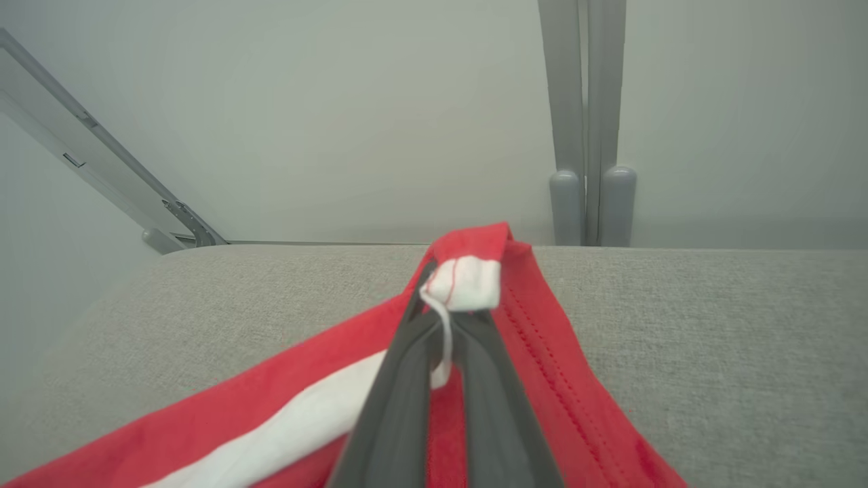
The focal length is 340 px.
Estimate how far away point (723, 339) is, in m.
0.149
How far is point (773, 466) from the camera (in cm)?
11.7
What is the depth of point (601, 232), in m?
0.508
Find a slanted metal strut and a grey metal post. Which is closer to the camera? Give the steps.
Slanted metal strut: pixel (102, 158), depth: about 74.6 cm
Grey metal post: pixel (606, 104), depth: about 37.4 cm
Depths: 37.4 < 74.6
Answer: grey metal post
